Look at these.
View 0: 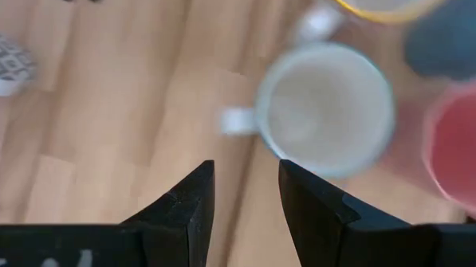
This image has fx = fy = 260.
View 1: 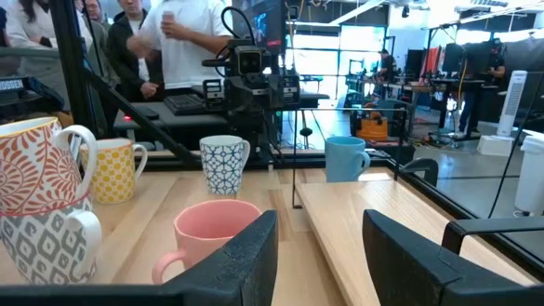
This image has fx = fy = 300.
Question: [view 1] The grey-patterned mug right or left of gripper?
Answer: left

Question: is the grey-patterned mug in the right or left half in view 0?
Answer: left

